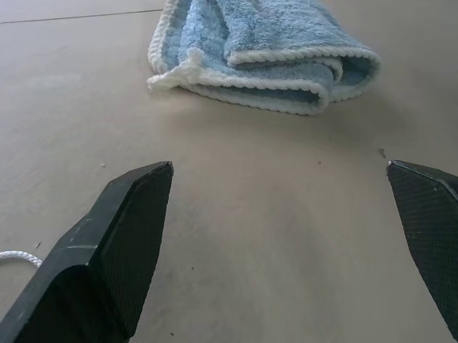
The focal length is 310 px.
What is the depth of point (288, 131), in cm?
20.4
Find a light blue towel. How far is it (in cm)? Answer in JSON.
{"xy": [248, 41], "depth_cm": 20.4}
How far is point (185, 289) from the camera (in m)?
0.131
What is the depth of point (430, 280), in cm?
7.8
